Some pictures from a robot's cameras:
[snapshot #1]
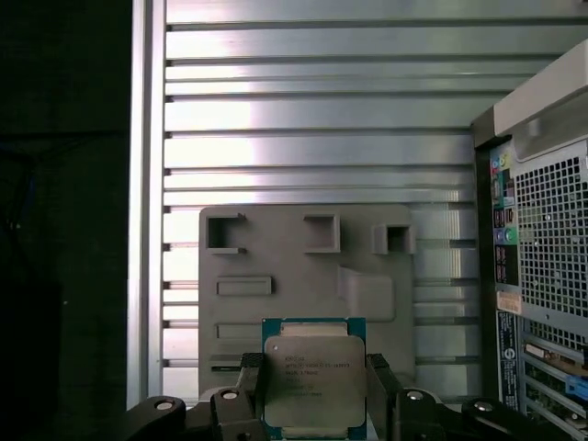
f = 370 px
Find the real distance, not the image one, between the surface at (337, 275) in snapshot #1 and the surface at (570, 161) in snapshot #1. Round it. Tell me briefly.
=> Around 21 cm.
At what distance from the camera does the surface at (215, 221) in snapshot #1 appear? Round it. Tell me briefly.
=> I'd say 36 cm.
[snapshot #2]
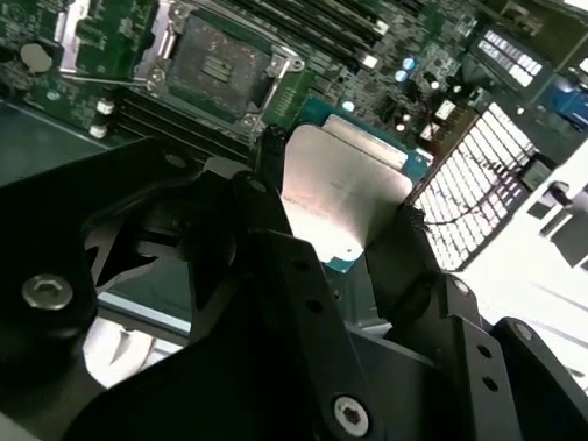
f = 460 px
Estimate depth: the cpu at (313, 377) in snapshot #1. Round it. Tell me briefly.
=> 15 cm.
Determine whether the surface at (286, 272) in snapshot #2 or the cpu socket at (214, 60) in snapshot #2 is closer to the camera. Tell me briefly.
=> The surface at (286, 272) in snapshot #2 is closest.
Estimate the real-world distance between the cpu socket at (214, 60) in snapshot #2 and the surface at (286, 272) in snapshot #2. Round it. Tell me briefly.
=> Straight line: 27 cm.
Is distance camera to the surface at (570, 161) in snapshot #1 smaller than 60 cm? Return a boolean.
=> True
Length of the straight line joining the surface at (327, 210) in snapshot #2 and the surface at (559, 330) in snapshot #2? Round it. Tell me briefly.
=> Approximately 44 cm.
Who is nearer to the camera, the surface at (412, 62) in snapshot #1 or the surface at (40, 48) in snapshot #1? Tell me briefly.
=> The surface at (412, 62) in snapshot #1 is in front.
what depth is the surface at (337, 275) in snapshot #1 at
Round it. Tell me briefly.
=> About 37 cm from the camera.
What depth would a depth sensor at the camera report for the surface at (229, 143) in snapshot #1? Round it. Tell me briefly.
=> The surface at (229, 143) in snapshot #1 sits about 39 cm away.
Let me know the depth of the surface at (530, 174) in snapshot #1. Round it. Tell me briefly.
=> Roughly 30 cm.
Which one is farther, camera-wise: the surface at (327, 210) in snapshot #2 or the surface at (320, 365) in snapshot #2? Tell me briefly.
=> The surface at (327, 210) in snapshot #2 lies farther out.
